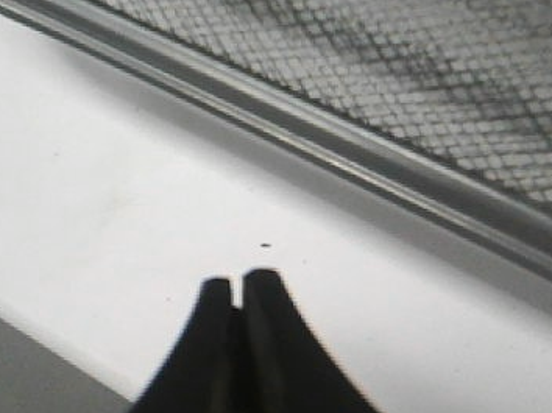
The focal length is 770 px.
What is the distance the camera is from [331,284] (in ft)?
0.772

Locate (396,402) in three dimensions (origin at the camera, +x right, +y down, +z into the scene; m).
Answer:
(0.034, 0.055, 0.228)

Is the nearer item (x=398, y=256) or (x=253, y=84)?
(x=253, y=84)

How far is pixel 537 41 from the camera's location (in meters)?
0.227

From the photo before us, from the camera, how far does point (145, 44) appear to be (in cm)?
19.0

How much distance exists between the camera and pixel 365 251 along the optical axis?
9.23 inches

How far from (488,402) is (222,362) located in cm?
15.4

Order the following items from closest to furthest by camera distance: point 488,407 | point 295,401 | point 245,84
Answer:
point 295,401 → point 245,84 → point 488,407

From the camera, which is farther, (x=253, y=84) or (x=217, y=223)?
(x=217, y=223)

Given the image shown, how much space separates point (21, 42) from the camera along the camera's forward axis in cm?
26.7

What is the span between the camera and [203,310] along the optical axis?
0.101 meters

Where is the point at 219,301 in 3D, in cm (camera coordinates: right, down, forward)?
(-0.8, 1.3, 10.4)

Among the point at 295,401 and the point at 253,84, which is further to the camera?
the point at 253,84

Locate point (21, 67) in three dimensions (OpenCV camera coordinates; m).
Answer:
(-0.091, -0.049, 0.266)

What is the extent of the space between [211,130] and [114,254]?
51mm

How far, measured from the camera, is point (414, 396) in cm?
22.7

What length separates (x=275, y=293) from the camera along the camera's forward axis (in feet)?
0.347

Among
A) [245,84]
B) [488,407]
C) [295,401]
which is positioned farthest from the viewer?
[488,407]

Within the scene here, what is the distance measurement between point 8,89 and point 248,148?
0.092 m

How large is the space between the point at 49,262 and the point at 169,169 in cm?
5.0

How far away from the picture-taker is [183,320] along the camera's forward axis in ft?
0.797

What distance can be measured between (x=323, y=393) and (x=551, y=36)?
177mm

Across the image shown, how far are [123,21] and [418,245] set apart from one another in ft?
0.353
